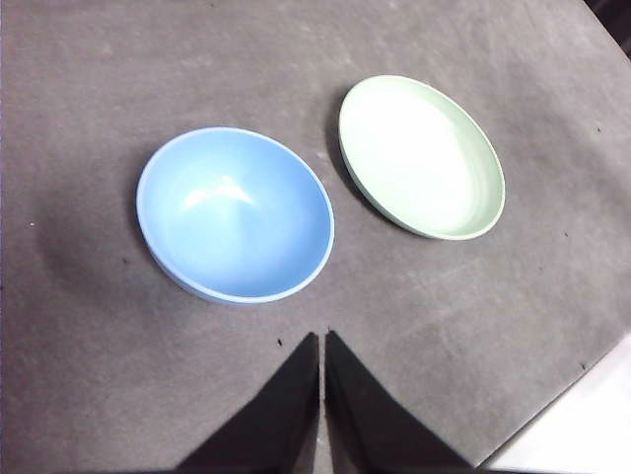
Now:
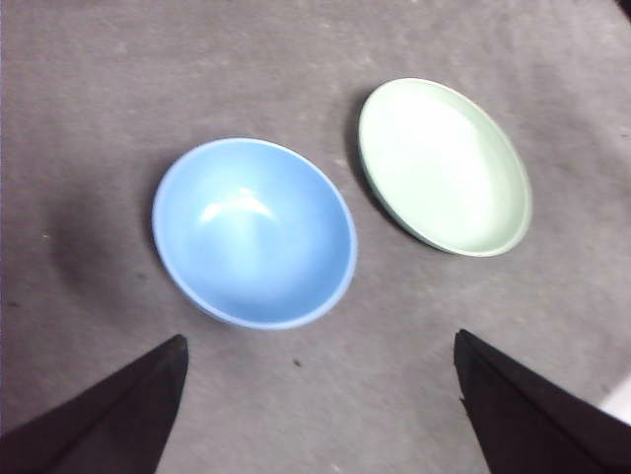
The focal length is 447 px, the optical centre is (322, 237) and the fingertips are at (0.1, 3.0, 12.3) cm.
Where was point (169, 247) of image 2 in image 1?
[153, 229]
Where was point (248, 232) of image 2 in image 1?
[232, 218]
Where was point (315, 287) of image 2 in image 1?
[296, 267]
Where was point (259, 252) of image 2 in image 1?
[242, 237]
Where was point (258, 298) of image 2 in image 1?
[241, 277]
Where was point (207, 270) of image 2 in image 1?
[191, 252]
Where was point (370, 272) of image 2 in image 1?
[350, 257]
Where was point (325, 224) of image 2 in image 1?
[306, 210]
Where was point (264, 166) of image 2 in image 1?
[246, 154]
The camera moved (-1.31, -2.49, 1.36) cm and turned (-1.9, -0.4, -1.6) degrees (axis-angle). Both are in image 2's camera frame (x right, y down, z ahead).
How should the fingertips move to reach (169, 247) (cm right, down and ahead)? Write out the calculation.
Match in image 1: (153, 229)
Lens distortion: small
Corrected for the turn = (153, 229) rotated by (1.9, 0.4, 1.6) degrees = (157, 210)
Parallax in y = 210 - 247 = -37 px
Pixels from centre = 210 - 237 = -27 px
Depth = (focal length × move down - pixels from centre × move ahead) / parallax = (447 × (-2.49) - (-27) × 1.36) / (-37) = (-1113.03 - (-36.72)) / (-37) = -1076.31 / (-37) = 29.1 cm
Right of the camera = (x - centre x) × depth / focal length = (169 - 322) × 29.1 / 447 = -10.0 cm
Down from the camera = (y - centre y) × depth / focal length = (247 - 237) × 29.1 / 447 = 0.7 cm
Offset = (right, down, depth) - fingertips = (-10.0, 0.7, 29.1) - (0.1, 3.0, 12.3) = (-10.1, -2.3, 16.8) cm
Is that point where the fingertips would close? no
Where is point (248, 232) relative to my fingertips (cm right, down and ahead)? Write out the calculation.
Match in image 1: (232, 218)
Lens distortion: small
Corrected for the turn = (232, 218) rotated by (1.9, 0.4, 1.6) degrees = (236, 201)
Parallax in y = 201 - 232 = -31 px
Pixels from centre = 201 - 237 = -36 px
Depth = (focal length × move down - pixels from centre × move ahead) / parallax = (447 × (-2.49) - (-36) × 1.36) / (-31) = (-1113.03 - (-48.96)) / (-31) = -1064.07 / (-31) = 34.3 cm
Right of the camera = (x - centre x) × depth / focal length = (248 - 322) × 34.3 / 447 = -5.7 cm
Down from the camera = (y - centre y) × depth / focal length = (232 - 237) × 34.3 / 447 = -0.4 cm
Offset = (right, down, depth) - fingertips = (-5.7, -0.4, 34.3) - (0.1, 3.0, 12.3) = (-5.8, -3.4, 22.0) cm
Is that point where the fingertips would close? no
